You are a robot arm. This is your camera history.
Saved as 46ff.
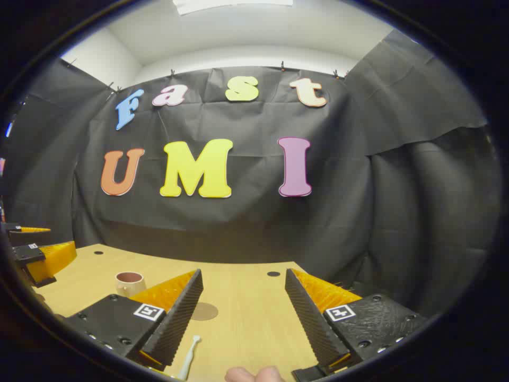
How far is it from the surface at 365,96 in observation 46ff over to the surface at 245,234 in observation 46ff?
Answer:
109.9 centimeters
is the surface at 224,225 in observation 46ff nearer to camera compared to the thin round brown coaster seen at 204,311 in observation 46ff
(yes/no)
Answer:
no
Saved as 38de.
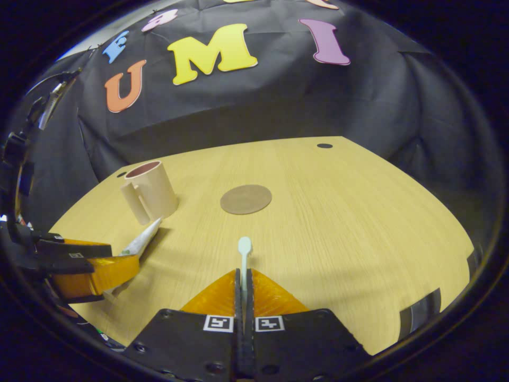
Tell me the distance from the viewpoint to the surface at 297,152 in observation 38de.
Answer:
48.2 centimeters
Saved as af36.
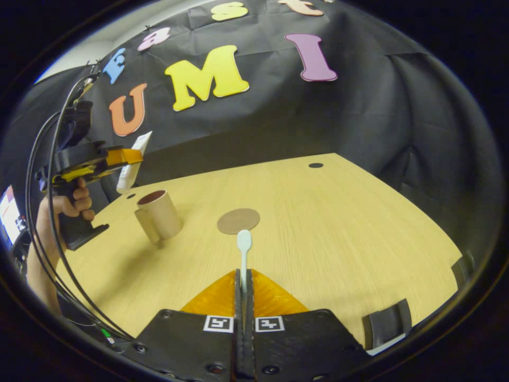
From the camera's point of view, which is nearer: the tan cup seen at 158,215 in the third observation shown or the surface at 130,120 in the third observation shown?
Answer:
the tan cup seen at 158,215 in the third observation shown
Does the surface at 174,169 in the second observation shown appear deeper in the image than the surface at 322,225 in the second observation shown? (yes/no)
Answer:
yes
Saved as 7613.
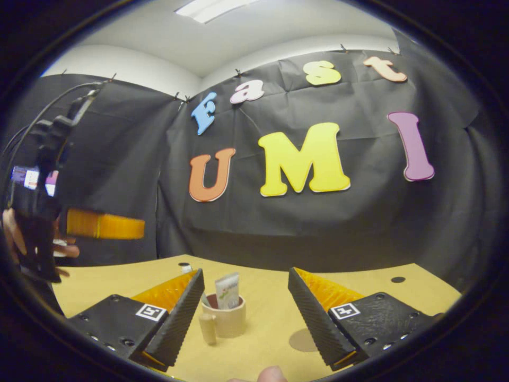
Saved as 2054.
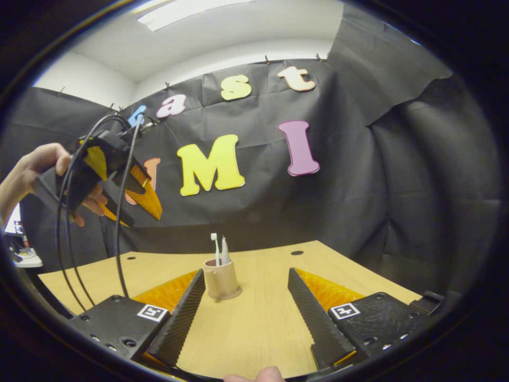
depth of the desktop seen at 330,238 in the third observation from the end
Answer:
23.4 centimeters
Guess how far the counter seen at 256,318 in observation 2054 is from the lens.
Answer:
23.5 centimeters
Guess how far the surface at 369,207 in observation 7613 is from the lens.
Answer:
46.7 centimeters
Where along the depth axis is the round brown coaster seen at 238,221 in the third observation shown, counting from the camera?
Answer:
33.8 centimeters
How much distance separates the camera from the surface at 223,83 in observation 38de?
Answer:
51.3 centimeters
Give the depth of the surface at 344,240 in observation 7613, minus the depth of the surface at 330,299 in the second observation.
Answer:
38.9 centimeters
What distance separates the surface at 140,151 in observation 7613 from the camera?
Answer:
96.2 centimeters
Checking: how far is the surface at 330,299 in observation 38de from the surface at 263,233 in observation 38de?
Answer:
12.4 centimeters
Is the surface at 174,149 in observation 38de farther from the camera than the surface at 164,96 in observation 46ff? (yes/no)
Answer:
no
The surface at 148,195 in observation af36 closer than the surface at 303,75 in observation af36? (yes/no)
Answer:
yes
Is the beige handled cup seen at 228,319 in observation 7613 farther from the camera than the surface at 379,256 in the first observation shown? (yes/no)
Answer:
no
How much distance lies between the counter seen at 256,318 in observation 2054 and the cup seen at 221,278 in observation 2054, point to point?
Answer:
14.8 centimeters
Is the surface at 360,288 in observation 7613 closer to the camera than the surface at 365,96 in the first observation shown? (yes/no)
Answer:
yes
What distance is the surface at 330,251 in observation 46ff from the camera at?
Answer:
67.7 centimeters
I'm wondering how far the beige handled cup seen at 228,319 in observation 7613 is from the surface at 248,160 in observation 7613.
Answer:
72.3 centimeters
